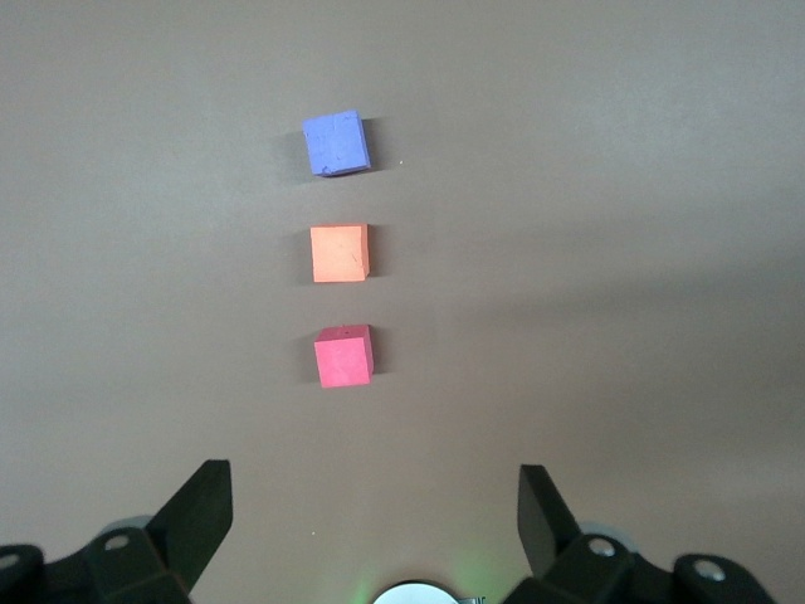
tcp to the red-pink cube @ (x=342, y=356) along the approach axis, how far ~16.6 inches
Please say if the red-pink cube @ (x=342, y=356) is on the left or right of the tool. left
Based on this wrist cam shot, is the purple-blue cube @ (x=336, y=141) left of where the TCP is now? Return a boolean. true
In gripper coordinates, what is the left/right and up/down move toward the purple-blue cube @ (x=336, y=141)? left 2.6 inches; up 8.3 inches
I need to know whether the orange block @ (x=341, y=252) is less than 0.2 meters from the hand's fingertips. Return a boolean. false
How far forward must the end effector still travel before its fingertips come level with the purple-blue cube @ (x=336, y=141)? ~15.3 inches
